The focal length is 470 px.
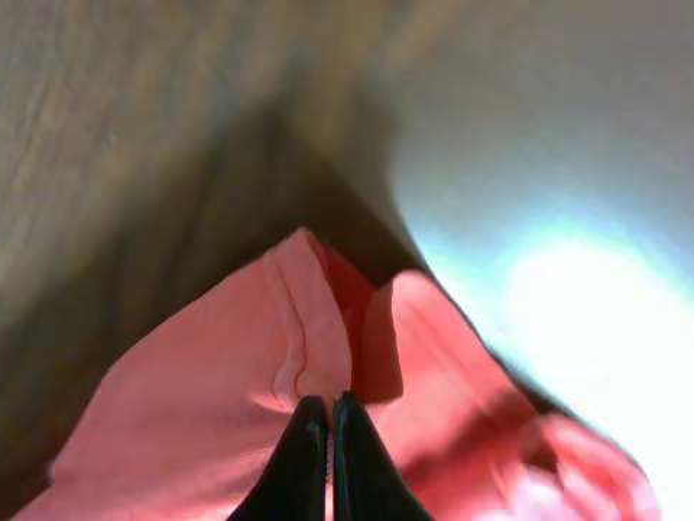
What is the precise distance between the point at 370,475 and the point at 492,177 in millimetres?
121

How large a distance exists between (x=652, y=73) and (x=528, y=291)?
0.08 metres

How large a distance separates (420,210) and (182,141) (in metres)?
0.09

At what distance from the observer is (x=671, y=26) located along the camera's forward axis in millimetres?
132

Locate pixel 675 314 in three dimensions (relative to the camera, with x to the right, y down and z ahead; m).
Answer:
(0.119, 0.020, 0.174)

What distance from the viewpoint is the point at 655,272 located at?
16.8cm

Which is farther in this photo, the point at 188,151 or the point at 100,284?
the point at 100,284

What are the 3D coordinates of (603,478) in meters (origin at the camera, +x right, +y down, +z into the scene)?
(0.109, 0.093, 0.203)

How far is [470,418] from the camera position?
7.77 inches

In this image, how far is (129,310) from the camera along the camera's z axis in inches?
8.20

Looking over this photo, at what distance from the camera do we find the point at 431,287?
0.18 meters

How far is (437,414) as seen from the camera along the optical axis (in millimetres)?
197

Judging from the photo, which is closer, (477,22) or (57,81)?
(477,22)

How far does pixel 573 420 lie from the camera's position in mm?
204

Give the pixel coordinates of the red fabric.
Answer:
(217,404)

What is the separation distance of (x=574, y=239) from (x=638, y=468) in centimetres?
12.0

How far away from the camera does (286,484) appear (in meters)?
0.06

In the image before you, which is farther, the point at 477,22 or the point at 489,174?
the point at 489,174
